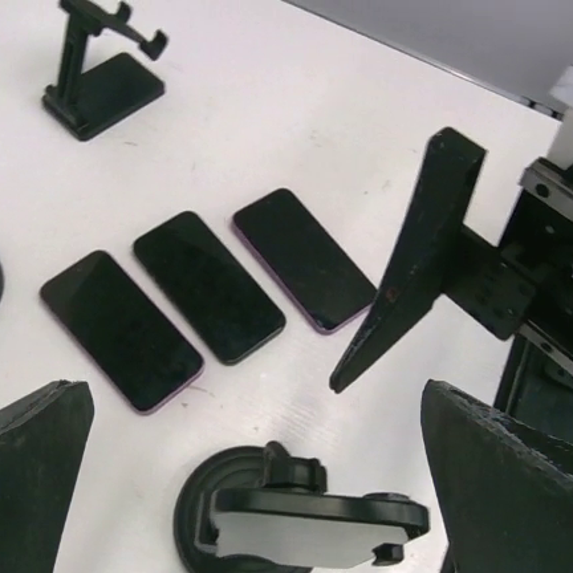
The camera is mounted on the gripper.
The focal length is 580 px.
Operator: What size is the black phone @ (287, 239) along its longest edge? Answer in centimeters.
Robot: Roughly 14.5 centimeters at its longest.
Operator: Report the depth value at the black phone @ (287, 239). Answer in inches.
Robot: Roughly 21.1 inches.
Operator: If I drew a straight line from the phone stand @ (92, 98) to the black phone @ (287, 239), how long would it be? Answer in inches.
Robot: 9.9 inches or so.
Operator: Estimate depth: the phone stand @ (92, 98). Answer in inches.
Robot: Maybe 23.0 inches.
